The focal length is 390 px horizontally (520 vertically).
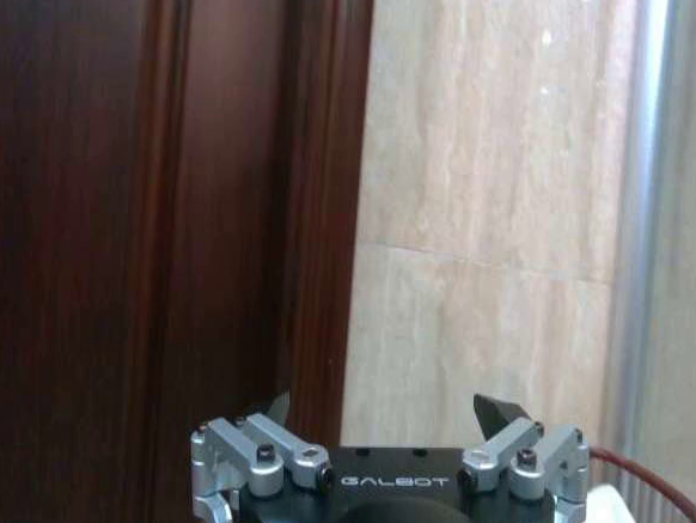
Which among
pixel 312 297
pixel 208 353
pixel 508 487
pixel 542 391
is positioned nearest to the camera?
pixel 508 487

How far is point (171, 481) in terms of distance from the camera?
18.50 inches

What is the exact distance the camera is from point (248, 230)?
49.8 cm

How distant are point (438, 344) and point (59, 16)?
0.497 m

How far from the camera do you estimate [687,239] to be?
56.0 cm

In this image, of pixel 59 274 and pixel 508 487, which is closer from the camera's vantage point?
pixel 508 487

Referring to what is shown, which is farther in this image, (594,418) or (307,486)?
(594,418)

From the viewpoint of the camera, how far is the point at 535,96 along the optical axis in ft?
1.792

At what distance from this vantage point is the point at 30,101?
0.416m

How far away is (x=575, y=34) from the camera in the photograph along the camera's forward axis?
57.3 centimetres

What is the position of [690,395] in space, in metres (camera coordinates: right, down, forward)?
(0.494, 0.144, 0.540)

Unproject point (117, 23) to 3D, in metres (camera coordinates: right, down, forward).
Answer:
(-0.249, -0.194, 0.444)

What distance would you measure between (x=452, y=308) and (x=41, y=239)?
46.3 cm

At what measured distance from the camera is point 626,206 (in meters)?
0.612

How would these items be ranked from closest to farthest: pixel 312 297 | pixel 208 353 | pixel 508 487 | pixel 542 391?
pixel 508 487
pixel 312 297
pixel 208 353
pixel 542 391

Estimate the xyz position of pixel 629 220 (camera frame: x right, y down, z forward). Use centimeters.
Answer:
(45.0, -4.9, 60.6)

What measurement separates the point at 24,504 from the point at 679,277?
862mm

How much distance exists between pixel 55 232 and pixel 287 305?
9.77 inches

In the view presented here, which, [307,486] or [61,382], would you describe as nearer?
[307,486]

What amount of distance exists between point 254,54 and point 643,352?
65.0 cm

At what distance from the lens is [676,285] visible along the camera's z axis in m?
0.567

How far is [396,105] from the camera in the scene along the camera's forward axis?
18.38 inches

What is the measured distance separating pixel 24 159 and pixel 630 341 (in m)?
0.806
